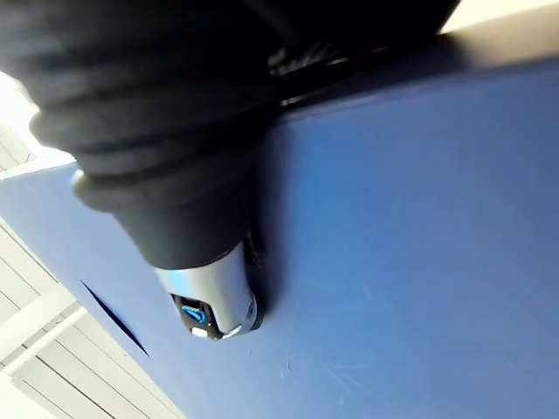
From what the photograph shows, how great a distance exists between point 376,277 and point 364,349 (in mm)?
35

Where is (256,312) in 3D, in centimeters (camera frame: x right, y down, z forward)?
(-0.6, 3.5, 10.0)

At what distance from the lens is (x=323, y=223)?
6.8 cm

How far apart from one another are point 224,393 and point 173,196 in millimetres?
171

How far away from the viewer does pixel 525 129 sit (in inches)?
1.60

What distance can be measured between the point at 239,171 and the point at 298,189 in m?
0.015

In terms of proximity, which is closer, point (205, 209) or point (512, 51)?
point (512, 51)

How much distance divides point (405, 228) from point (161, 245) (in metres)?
0.060

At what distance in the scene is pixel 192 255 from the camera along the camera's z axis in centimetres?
7.1

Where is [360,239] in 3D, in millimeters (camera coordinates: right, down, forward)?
(21, 5, 63)

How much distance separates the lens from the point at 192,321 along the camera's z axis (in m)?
0.087

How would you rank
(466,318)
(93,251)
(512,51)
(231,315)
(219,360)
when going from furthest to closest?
(93,251)
(219,360)
(231,315)
(466,318)
(512,51)

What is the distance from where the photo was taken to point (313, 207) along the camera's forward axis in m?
0.067

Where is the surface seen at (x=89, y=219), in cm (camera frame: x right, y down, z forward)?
(-9.1, 0.0, 12.9)

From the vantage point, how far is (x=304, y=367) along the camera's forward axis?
0.364 ft

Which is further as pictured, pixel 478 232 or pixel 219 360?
pixel 219 360

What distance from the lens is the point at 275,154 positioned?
0.212 ft

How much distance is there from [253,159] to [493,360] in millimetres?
82

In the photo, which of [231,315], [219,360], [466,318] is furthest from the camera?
[219,360]

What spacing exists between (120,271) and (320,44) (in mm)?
168

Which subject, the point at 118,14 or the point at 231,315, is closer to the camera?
the point at 118,14

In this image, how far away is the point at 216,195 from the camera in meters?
0.064

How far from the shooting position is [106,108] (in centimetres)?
5.1
